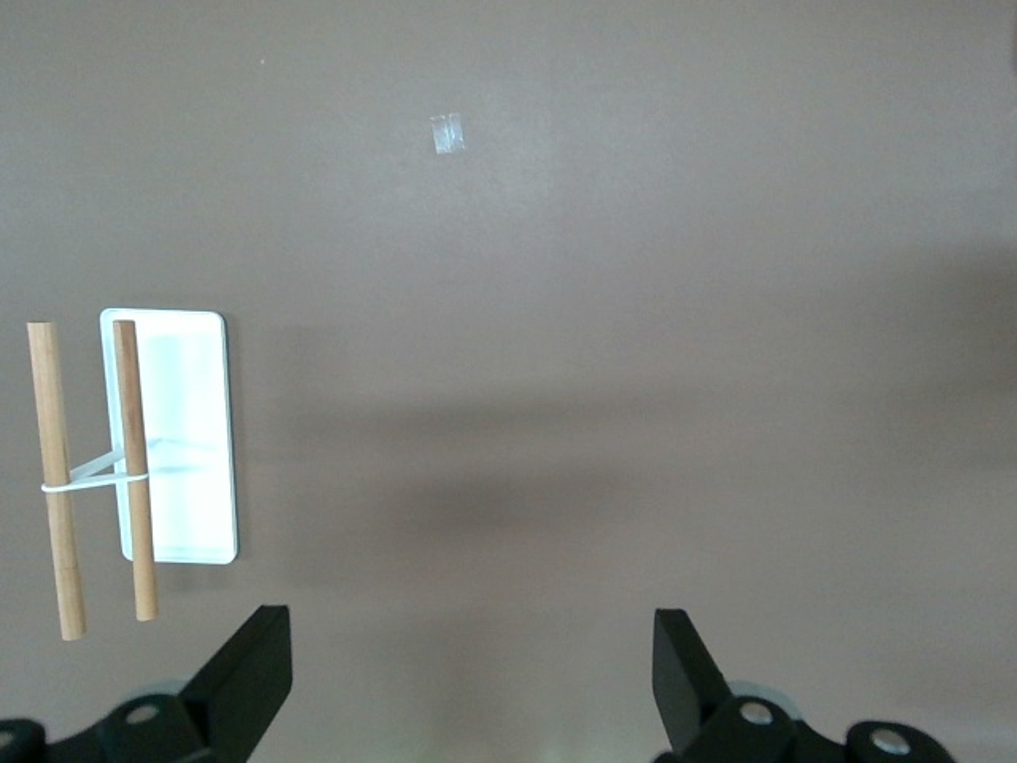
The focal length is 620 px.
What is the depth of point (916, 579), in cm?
61.4
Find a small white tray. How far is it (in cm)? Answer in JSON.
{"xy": [181, 342], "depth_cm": 55.1}
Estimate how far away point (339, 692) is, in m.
0.630
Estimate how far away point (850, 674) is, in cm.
63.4
